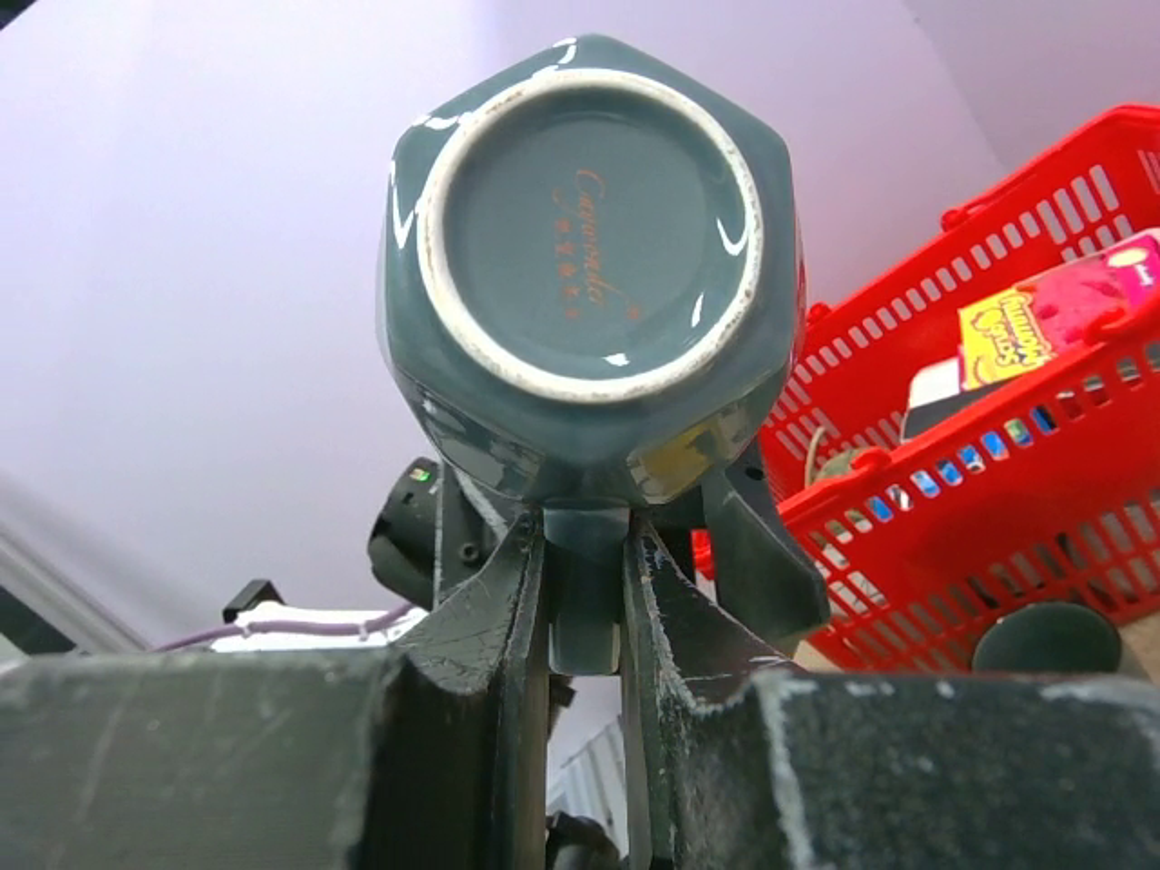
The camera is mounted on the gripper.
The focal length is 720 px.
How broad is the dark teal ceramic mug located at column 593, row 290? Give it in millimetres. 57mm
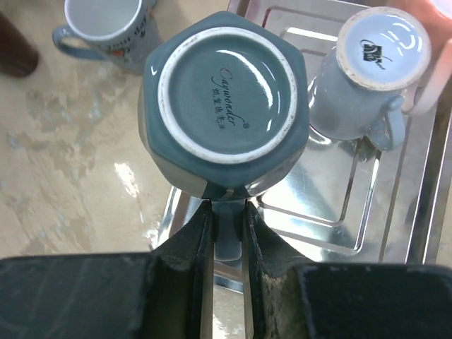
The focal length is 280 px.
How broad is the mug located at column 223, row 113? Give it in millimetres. 61mm
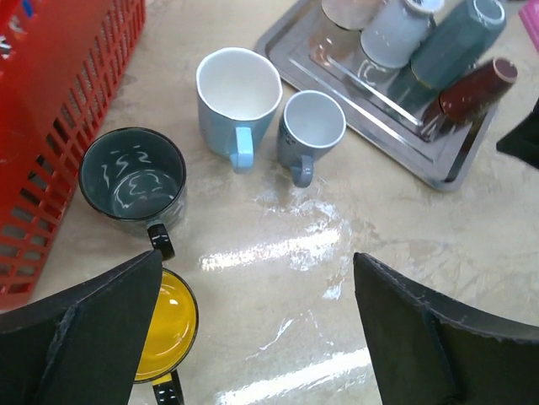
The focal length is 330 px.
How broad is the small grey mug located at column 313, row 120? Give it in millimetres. 60mm
